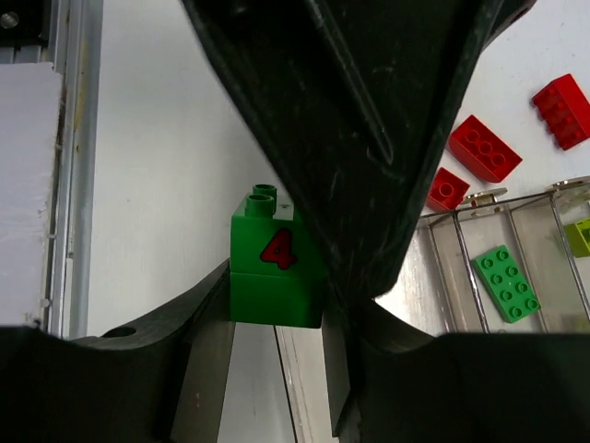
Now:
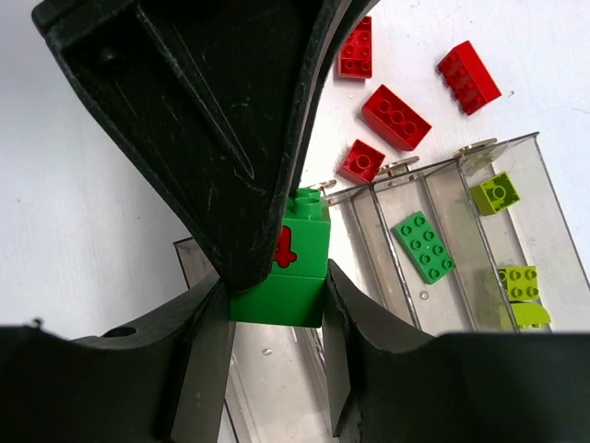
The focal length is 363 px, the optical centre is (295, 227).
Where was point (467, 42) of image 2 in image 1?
[568, 76]
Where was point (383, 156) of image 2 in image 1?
[467, 186]
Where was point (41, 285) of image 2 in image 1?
[137, 276]
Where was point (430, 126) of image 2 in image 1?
[520, 159]
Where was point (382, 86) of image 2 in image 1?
[471, 116]
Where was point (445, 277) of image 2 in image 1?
[528, 317]
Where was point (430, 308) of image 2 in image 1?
hidden
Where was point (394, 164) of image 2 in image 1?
[479, 194]
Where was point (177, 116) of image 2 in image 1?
moved
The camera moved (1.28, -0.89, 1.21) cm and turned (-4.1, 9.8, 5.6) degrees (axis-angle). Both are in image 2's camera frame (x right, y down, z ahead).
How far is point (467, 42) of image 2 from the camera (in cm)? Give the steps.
In image 1: (568, 76)
Lens distortion: small
With the camera's turn undone = (568, 76) rotated by (4.1, -9.8, -5.6) degrees = (473, 40)
Disparity in x = 473 - 467 = 6 px, too small to triangulate
Estimated depth ≈ 34.8 cm
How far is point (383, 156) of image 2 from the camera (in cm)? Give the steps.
In image 1: (467, 186)
Lens distortion: small
With the camera's turn undone = (467, 186) rotated by (4.1, -9.8, -5.6) degrees = (392, 150)
Disparity in x = 392 - 383 = 9 px, too small to triangulate
Estimated depth ≈ 33.3 cm
